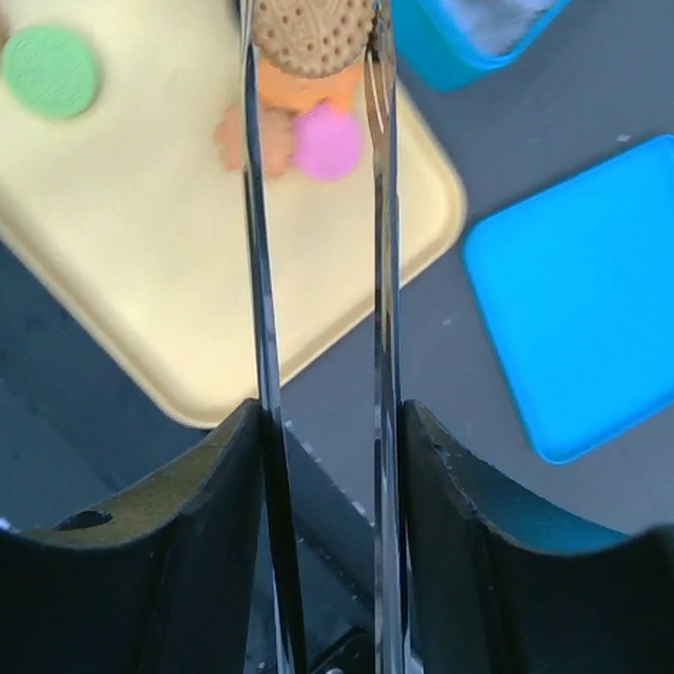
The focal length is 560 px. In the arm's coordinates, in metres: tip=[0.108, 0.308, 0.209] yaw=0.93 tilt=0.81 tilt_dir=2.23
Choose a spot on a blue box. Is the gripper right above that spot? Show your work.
Blue box: pixel (432, 43)
Spot straight below the gripper: (250, 335)
Error right in the picture: about 0.094 m
Error up in the picture: about 0.162 m
Picture right, in the arm's axes = (cos(yaw), sin(yaw)) = (cos(0.93), sin(0.93)) = (0.598, 0.802)
Picture up, in the arm's axes = (-sin(yaw), cos(yaw)) = (-0.802, 0.598)
Move = error right * picture right + error up * picture up = 0.094 * (0.598, 0.802) + 0.162 * (-0.802, 0.598) = (-0.074, 0.172) m
New position = tip + move = (0.108, 0.308) + (-0.074, 0.172) = (0.034, 0.480) m
Distance to move = sqrt((-0.074)^2 + 0.172^2) = 0.187 m
Lined up (within 0.02 m)? 0.187 >= 0.02, so no
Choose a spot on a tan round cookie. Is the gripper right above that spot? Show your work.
Tan round cookie: pixel (312, 30)
Spot straight below the gripper: (250, 335)
Error right in the picture: about -0.006 m, ignoring height (the point only appears right of the landing spot because of the viewpoint)
Error up in the picture: about 0.097 m
Picture right, in the arm's axes = (cos(yaw), sin(yaw)) = (cos(0.93), sin(0.93)) = (0.598, 0.802)
Picture up, in the arm's axes = (-sin(yaw), cos(yaw)) = (-0.802, 0.598)
Move = error right * picture right + error up * picture up = -0.006 * (0.598, 0.802) + 0.097 * (-0.802, 0.598) = (-0.081, 0.053) m
New position = tip + move = (0.108, 0.308) + (-0.081, 0.053) = (0.027, 0.361) m
Distance to move = sqrt((-0.081)^2 + 0.053^2) = 0.097 m
Lined up (within 0.02 m)? 0.097 >= 0.02, so no
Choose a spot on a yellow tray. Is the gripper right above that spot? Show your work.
Yellow tray: pixel (115, 202)
Spot straight below the gripper: (250, 335)
Error right in the picture: about -0.073 m
Error up in the picture: about 0.075 m
Picture right, in the arm's axes = (cos(yaw), sin(yaw)) = (cos(0.93), sin(0.93)) = (0.598, 0.802)
Picture up, in the arm's axes = (-sin(yaw), cos(yaw)) = (-0.802, 0.598)
Move = error right * picture right + error up * picture up = -0.073 * (0.598, 0.802) + 0.075 * (-0.802, 0.598) = (-0.104, -0.014) m
New position = tip + move = (0.108, 0.308) + (-0.104, -0.014) = (0.004, 0.294) m
Distance to move = sqrt((-0.104)^2 + (-0.014)^2) = 0.105 m
Lined up (within 0.02 m)? 0.105 >= 0.02, so no
